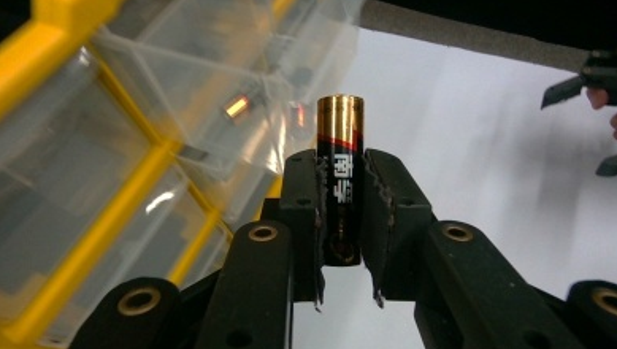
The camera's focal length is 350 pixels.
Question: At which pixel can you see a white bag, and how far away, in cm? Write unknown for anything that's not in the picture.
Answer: unknown

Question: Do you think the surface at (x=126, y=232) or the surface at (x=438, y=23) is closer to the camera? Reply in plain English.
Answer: The surface at (x=126, y=232), it seems.

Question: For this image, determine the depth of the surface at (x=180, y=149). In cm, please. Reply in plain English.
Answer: Maybe 22.2 cm.

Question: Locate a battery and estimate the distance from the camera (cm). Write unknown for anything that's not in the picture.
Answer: (x=338, y=148), 8.9 cm

